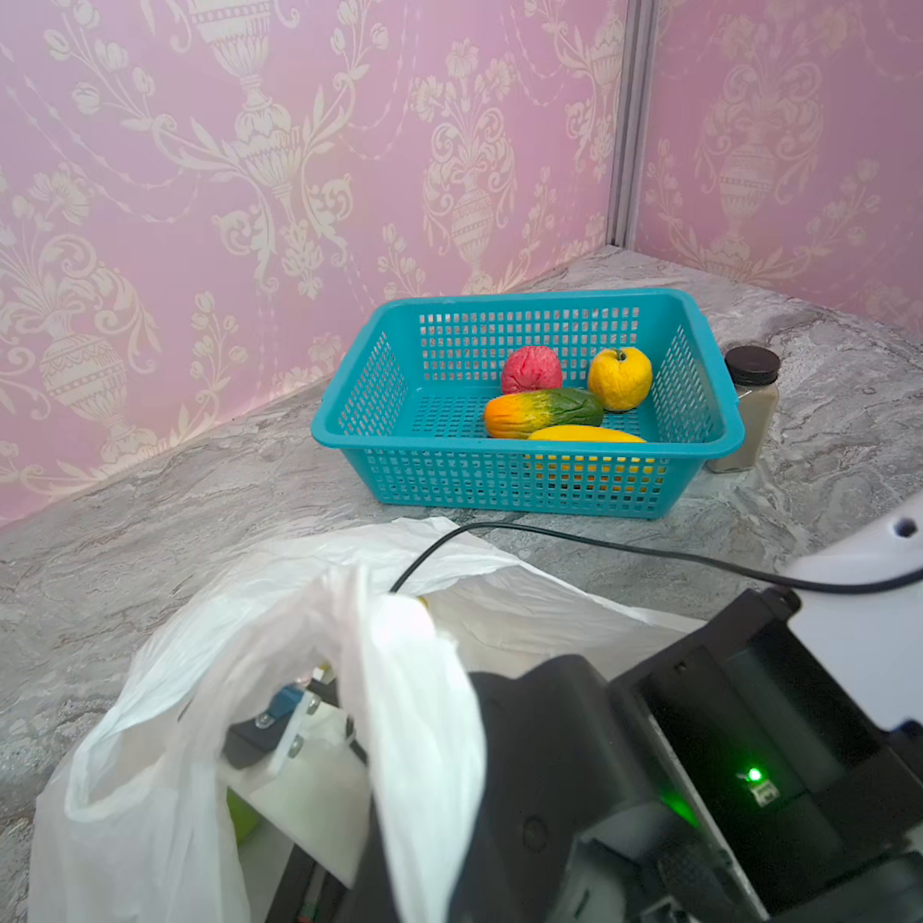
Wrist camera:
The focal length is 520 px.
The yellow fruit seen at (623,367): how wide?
Approximately 0.063 m
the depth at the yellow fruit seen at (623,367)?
Approximately 0.547 m
